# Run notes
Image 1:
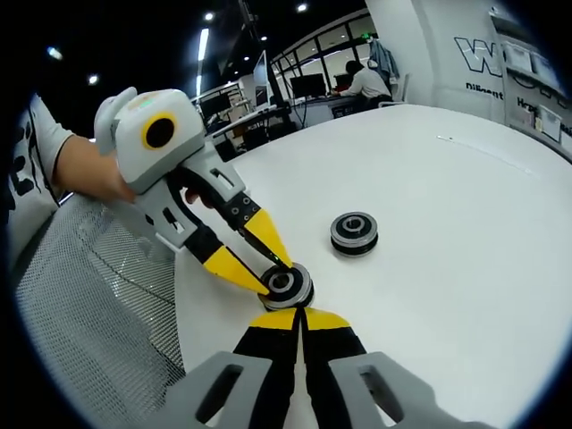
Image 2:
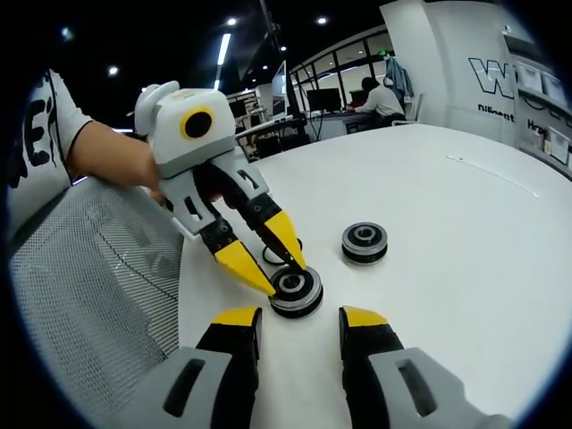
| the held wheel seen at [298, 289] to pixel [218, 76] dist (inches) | 188.6 |
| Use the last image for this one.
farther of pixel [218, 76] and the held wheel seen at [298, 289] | pixel [218, 76] |
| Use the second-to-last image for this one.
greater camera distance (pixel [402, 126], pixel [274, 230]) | pixel [402, 126] |
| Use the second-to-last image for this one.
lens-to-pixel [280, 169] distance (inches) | 14.7 |
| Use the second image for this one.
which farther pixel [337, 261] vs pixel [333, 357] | pixel [337, 261] |
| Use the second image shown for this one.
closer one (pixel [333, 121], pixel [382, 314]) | pixel [382, 314] |
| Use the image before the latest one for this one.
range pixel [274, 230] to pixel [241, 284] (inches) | 1.8 |
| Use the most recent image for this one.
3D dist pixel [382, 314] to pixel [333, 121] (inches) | 86.0 |
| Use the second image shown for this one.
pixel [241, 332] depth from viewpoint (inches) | 3.1 |
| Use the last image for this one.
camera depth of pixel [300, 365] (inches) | 3.7 |
